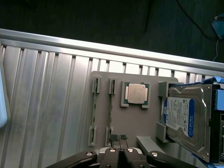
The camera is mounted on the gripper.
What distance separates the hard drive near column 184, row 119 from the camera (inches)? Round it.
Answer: 9 in.
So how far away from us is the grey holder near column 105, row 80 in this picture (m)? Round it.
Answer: 0.32 m.
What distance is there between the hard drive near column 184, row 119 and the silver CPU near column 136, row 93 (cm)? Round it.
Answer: 11 cm.
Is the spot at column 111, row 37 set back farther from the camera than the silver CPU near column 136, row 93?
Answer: Yes.
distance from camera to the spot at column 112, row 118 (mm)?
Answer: 313 mm.
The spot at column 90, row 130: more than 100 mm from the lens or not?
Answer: Yes.
